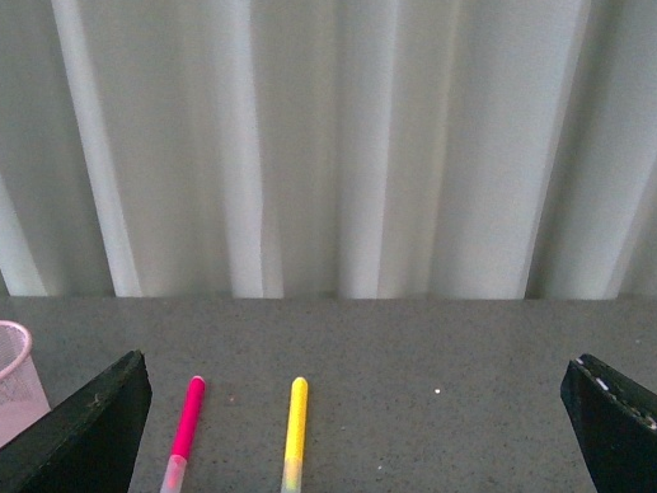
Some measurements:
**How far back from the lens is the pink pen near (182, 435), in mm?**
433

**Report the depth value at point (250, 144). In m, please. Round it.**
0.55

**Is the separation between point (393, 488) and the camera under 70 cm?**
yes

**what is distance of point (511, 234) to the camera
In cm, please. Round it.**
62

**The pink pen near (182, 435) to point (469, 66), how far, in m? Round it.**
0.47

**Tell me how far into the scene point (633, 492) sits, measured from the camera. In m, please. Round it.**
0.08

